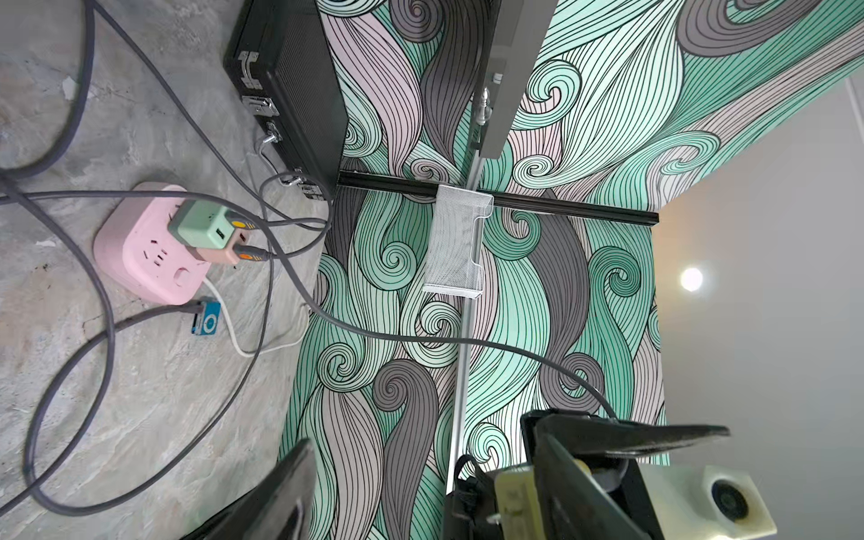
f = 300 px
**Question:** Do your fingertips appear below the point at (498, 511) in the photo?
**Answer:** no

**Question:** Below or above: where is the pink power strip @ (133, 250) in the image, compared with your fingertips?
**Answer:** above

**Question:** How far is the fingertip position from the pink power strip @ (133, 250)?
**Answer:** 31.4 centimetres

